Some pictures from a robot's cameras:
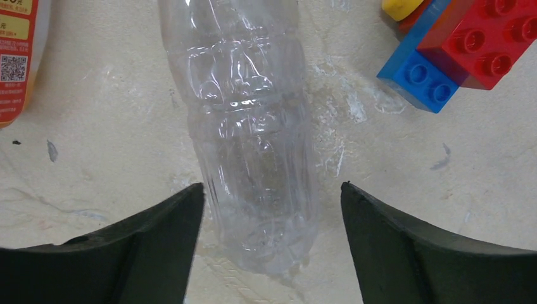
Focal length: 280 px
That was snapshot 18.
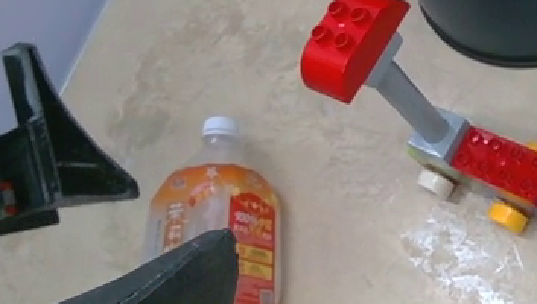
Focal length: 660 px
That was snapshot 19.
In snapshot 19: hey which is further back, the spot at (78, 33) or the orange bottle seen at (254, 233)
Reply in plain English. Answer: Measured from the camera, the farther of the spot at (78, 33) and the orange bottle seen at (254, 233) is the spot at (78, 33).
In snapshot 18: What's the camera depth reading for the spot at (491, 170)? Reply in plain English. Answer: The spot at (491, 170) has a depth from the camera of 20.2 centimeters.
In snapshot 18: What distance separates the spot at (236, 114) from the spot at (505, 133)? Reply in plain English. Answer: The real-world distance between the spot at (236, 114) and the spot at (505, 133) is approximately 19.1 centimeters.
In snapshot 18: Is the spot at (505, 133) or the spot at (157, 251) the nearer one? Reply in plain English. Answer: In the comparison between the spot at (505, 133) and the spot at (157, 251), the closer to the camera is the spot at (157, 251).
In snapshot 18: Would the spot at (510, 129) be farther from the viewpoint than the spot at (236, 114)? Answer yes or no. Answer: Yes
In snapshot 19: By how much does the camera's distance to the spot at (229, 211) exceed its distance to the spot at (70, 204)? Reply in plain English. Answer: The depth offset of the spot at (229, 211) relative to the spot at (70, 204) is 7.2 centimeters.
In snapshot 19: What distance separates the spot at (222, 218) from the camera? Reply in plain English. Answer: The spot at (222, 218) has a depth from the camera of 52.4 centimeters.
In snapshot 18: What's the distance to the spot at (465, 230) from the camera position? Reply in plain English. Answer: The spot at (465, 230) sits 21.7 centimeters from the camera.
